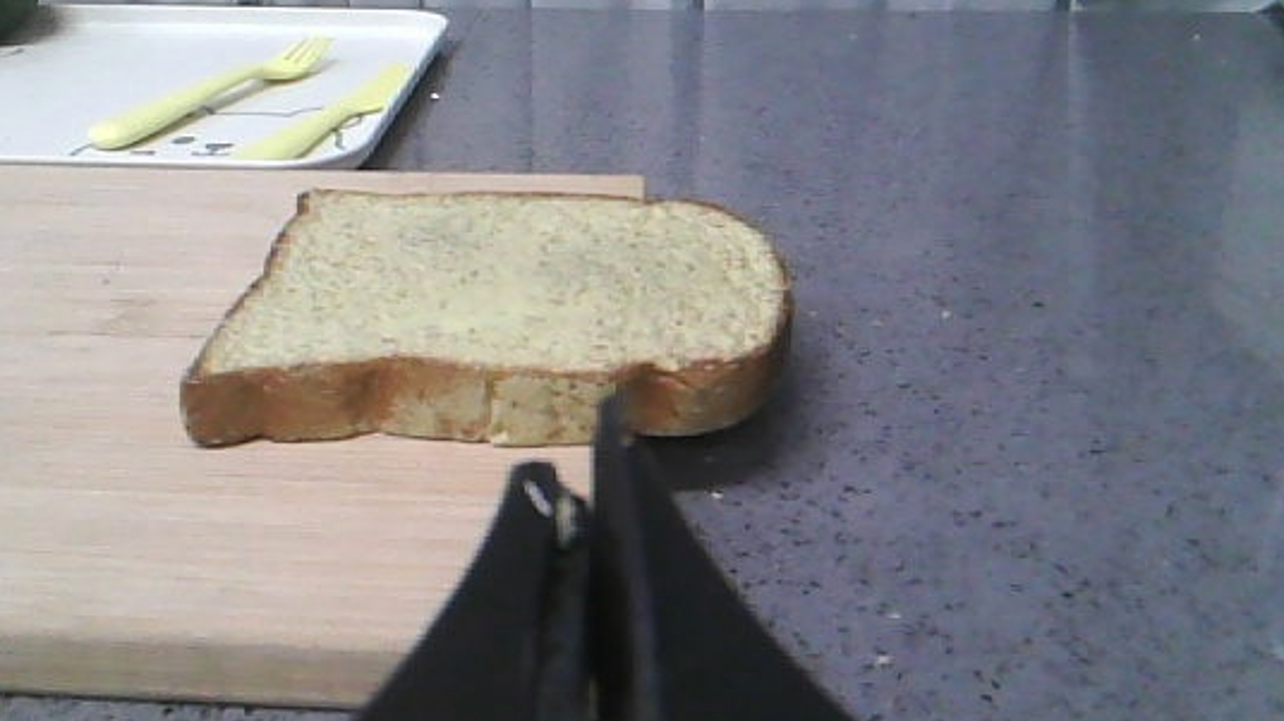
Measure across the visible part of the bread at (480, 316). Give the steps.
Real size ~ 14.0 cm
Opposite edges: (223, 318), (791, 314)
Size in pixels = sqrt((791 - 223)**2 + (318 - 314)**2) = 568 px
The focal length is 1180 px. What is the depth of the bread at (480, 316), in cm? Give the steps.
Distance from the camera = focal length * real size / size in pixels = 1180 * 14.0 / 568 = 29.1 cm
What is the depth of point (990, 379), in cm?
32.7
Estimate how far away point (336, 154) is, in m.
0.46
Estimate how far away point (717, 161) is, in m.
0.49
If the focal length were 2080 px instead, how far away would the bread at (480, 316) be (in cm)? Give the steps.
Distance from the camera = focal length * real size / size in pixels = 2080 * 14.0 / 568 = 51.3 cm
